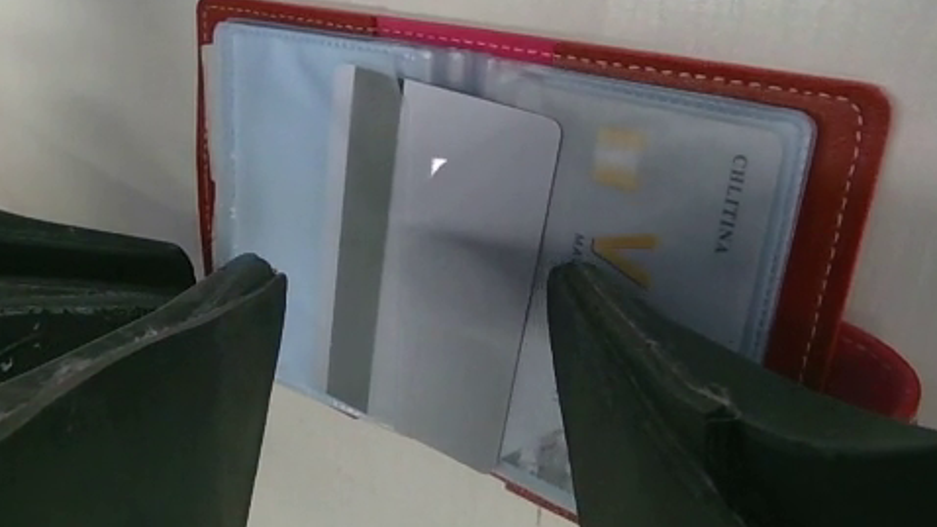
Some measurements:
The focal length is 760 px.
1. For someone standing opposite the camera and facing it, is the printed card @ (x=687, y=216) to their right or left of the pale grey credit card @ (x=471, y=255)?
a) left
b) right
a) left
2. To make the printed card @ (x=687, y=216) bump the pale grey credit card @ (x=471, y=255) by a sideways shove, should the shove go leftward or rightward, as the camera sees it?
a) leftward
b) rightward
a) leftward
